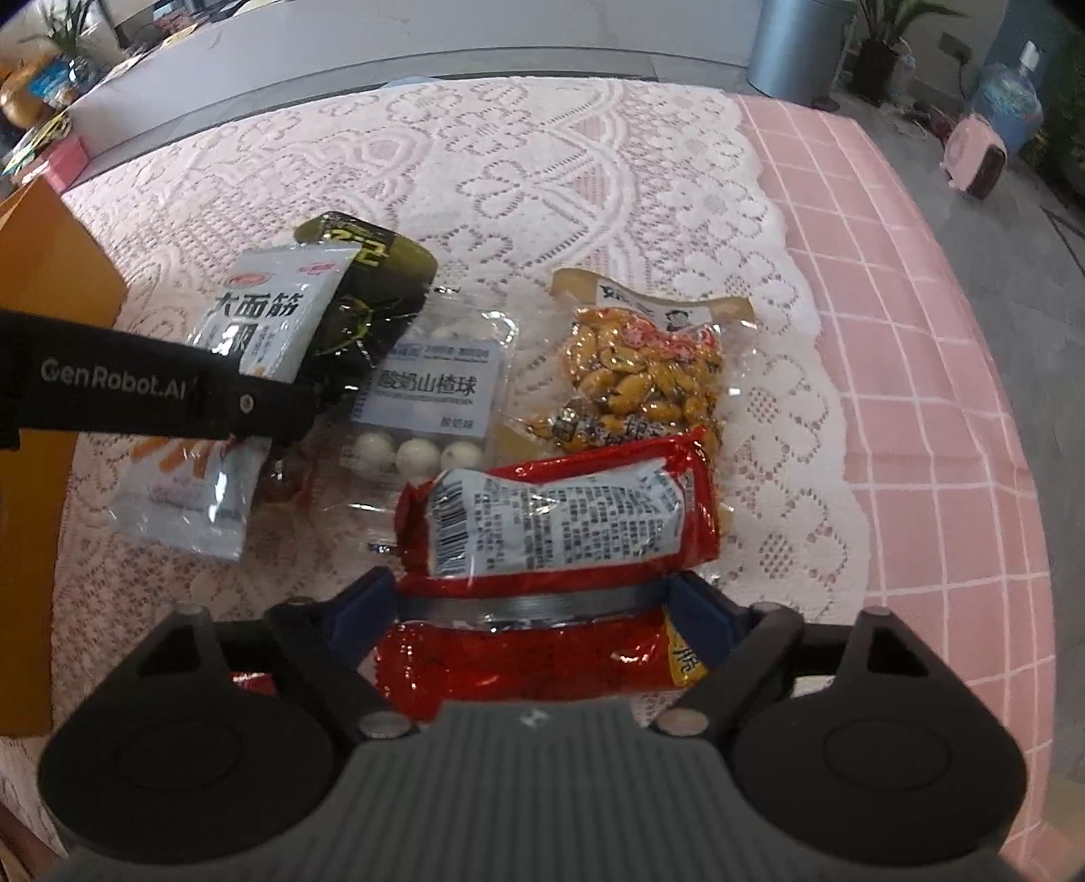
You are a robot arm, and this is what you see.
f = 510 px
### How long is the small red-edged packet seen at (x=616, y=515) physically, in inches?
3.9 in.

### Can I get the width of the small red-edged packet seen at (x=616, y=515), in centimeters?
4.1 cm.

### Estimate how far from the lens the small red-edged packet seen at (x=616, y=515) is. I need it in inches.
5.8 in.

